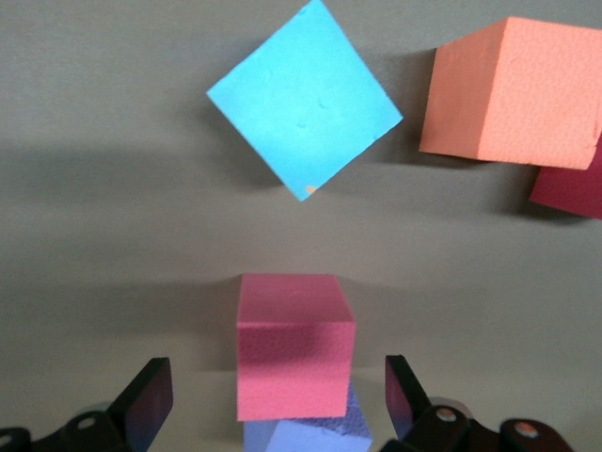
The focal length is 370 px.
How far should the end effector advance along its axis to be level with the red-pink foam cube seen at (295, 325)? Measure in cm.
1.5 cm

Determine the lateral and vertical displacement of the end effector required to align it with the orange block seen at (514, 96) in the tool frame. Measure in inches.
Right 4.1 in; up 4.6 in

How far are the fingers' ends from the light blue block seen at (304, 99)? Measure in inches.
4.5 in

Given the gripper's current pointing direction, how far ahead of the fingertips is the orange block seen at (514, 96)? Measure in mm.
7 mm

